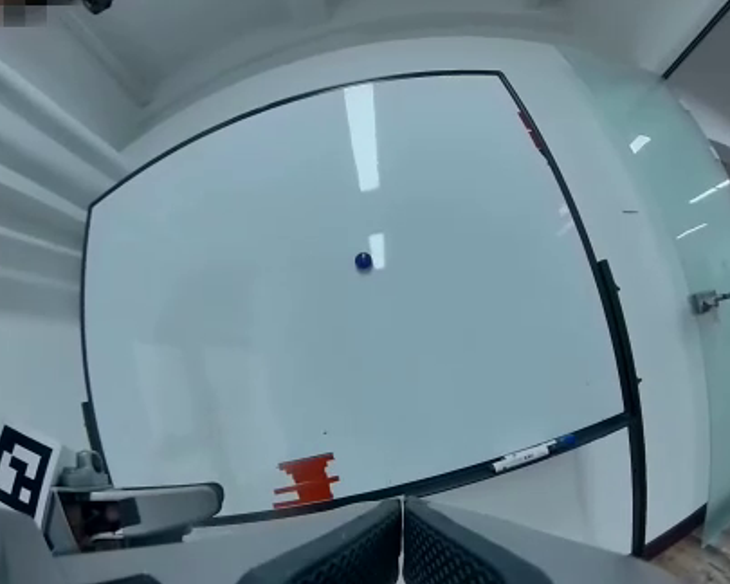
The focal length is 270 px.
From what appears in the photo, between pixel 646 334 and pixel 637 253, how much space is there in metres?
0.305

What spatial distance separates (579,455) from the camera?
575mm

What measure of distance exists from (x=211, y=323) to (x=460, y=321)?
46.2 centimetres

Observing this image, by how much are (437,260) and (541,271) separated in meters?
0.201

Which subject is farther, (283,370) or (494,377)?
(283,370)

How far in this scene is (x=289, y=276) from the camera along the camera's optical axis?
508 millimetres

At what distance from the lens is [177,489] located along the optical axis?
152mm

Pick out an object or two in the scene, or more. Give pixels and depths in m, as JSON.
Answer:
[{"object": "magnet", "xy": [365, 262], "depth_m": 0.491}]

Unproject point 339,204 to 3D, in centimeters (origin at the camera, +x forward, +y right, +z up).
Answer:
(53.6, -4.9, 16.8)

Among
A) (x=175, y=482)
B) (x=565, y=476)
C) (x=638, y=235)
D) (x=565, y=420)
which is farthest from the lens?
(x=638, y=235)

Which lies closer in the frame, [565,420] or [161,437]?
[565,420]

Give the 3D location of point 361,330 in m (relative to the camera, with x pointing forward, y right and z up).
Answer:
(0.463, -0.007, -0.065)

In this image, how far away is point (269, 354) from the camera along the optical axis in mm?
473

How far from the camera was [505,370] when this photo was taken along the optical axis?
1.354ft

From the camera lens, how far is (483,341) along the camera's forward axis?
43.2 centimetres

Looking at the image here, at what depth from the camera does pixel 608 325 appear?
16.10 inches

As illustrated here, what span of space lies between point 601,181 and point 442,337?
3.304 feet

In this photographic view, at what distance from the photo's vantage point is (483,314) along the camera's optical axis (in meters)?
0.445
